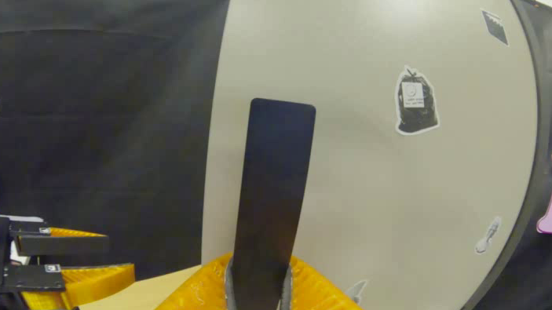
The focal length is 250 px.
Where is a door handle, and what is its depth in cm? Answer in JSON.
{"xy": [272, 203], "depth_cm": 11.6}
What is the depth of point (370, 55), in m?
0.14
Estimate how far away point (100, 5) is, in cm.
38.8
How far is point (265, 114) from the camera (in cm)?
11.0
